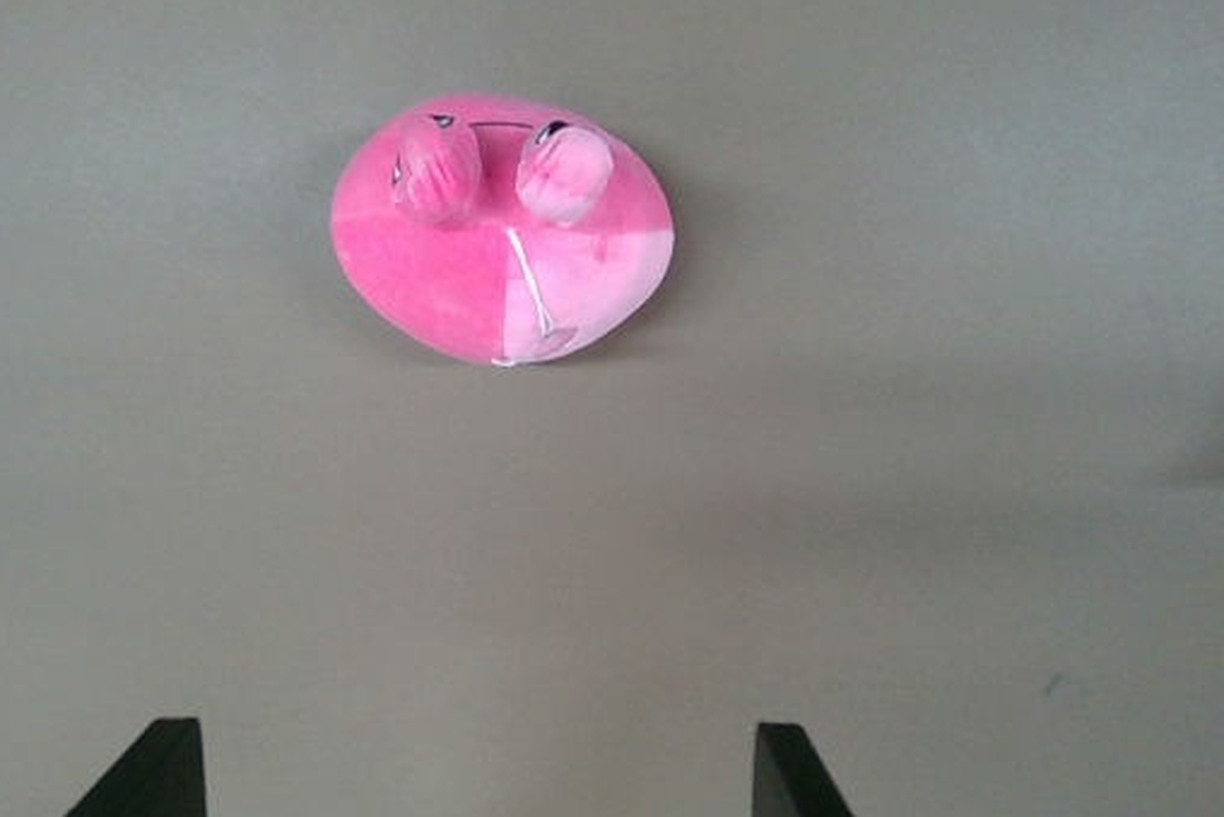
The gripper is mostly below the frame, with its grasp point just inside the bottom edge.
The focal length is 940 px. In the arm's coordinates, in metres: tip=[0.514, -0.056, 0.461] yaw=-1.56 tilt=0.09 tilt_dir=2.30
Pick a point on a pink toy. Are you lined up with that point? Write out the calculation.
Pink toy: pixel (499, 227)
Going straight down, the gripper lands at: (567, 416)
Gap right in the image: about -0.027 m
Gap up in the image: about 0.114 m
Image right, in the arm's axes = (cos(yaw), sin(yaw)) = (cos(-1.56), sin(-1.56)) = (0.011, -1.000)
Image up, in the arm's axes = (-sin(yaw), cos(yaw)) = (1.000, 0.011)
Move = gap right * image right + gap up * image up = -0.027 * (0.011, -1.000) + 0.114 * (1.000, 0.011) = (0.114, 0.028) m
Target = tip + move = (0.514, -0.056) + (0.114, 0.028) = (0.628, -0.028) m
Length of the move = sqrt(0.114^2 + 0.028^2) = 0.117 m
Lined up (within 0.02 m)? 0.117 >= 0.02, so no
